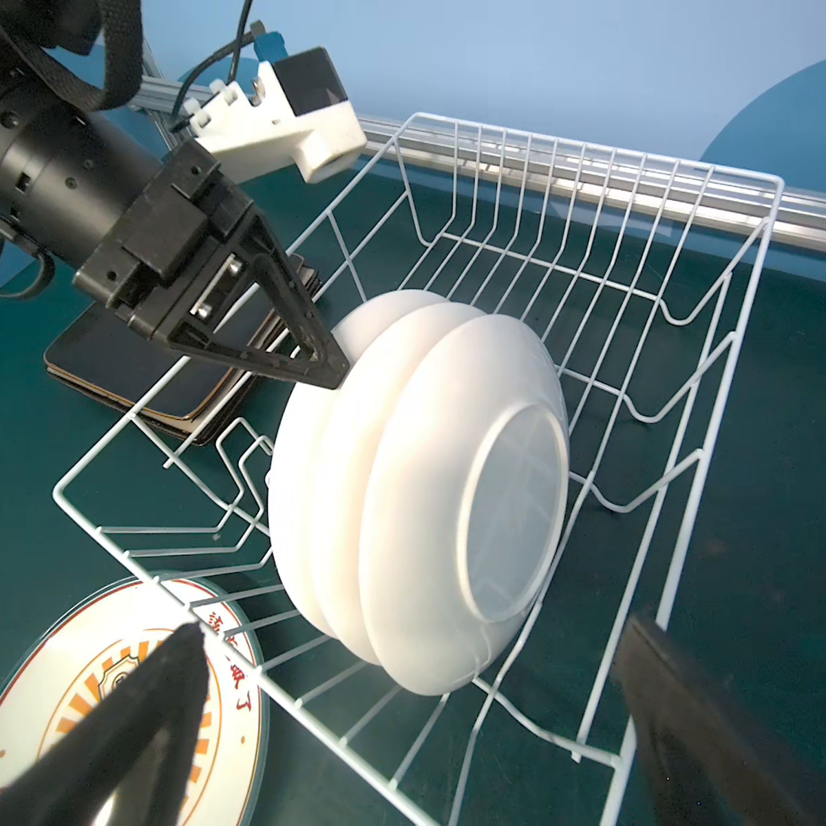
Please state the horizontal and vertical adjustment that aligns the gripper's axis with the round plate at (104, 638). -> left by 21.9 centimetres and down by 21.6 centimetres
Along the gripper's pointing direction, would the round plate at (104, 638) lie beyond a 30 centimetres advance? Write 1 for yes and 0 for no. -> 0
